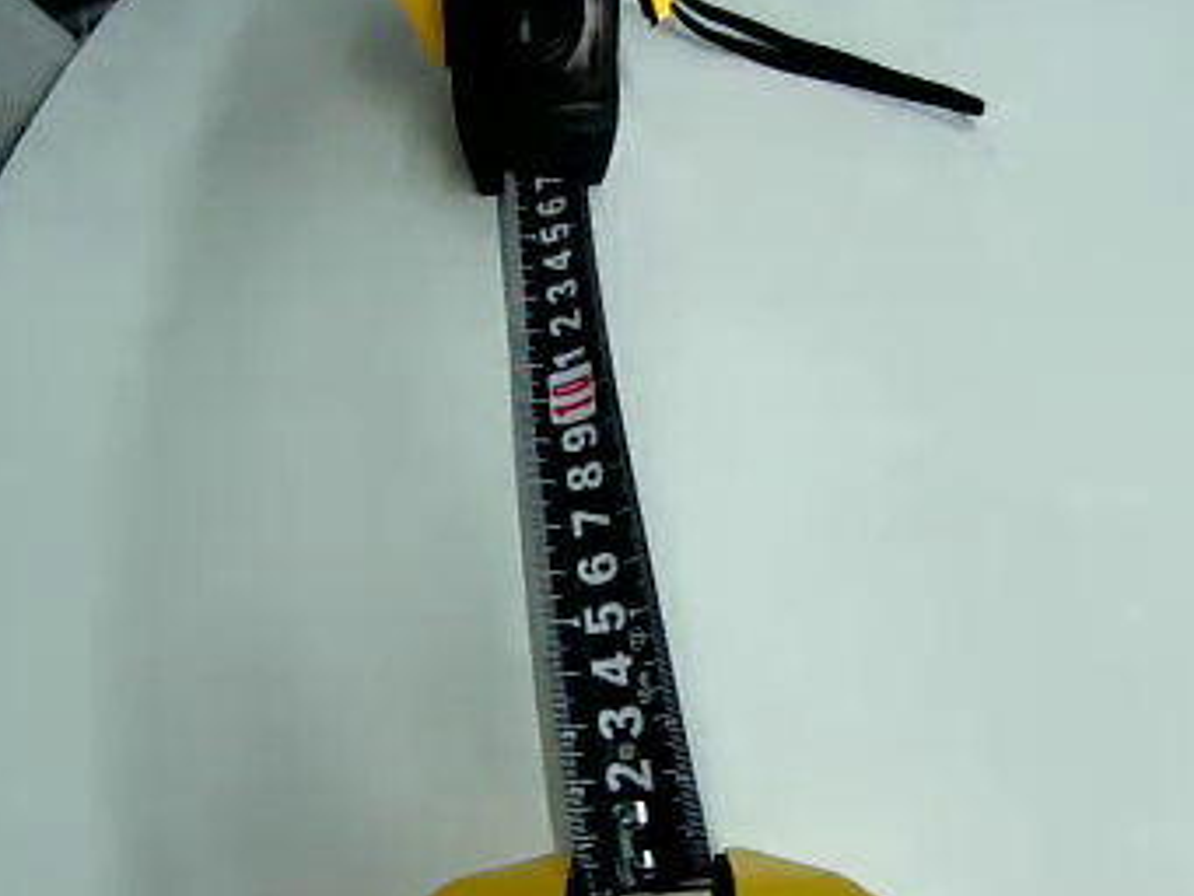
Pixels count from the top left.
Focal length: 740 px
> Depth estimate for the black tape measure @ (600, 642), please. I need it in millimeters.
The black tape measure @ (600, 642) sits about 137 millimeters away.
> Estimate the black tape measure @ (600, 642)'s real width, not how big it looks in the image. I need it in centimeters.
I'd say 2.3 centimeters.
